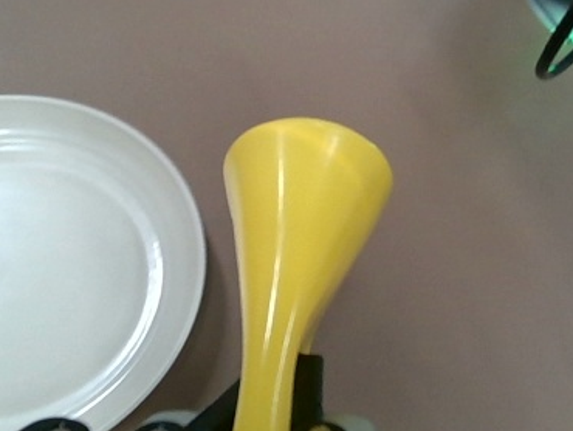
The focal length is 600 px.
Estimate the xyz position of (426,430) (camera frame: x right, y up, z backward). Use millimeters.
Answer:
(75, -114, -324)

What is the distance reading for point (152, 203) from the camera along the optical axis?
340 millimetres

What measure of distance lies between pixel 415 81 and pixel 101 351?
0.944 ft

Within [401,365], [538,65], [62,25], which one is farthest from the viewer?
[538,65]

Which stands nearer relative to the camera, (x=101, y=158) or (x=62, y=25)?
(x=101, y=158)

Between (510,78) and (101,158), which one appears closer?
(101,158)

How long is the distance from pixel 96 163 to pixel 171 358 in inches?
4.87

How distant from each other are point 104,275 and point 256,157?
196 millimetres

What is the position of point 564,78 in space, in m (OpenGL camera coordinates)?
(0.231, 0.114, -0.477)

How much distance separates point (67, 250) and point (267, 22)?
0.225 meters

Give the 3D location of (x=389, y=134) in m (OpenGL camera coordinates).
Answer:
(0.072, 0.057, -0.415)

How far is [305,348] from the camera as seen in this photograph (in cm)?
13.4

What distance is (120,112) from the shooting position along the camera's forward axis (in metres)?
0.384

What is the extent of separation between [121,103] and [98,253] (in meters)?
0.109

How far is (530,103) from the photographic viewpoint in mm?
456

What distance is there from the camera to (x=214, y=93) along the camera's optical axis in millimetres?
404

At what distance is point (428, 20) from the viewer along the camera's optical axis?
1.572ft

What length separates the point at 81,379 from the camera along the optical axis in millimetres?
297

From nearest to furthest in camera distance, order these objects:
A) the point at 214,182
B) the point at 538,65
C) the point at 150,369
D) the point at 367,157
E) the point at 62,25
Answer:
the point at 367,157 < the point at 150,369 < the point at 214,182 < the point at 62,25 < the point at 538,65

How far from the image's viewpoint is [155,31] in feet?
1.377

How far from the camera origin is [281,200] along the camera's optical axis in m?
0.144

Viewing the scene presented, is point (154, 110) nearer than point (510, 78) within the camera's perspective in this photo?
Yes

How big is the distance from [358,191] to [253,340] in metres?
0.048
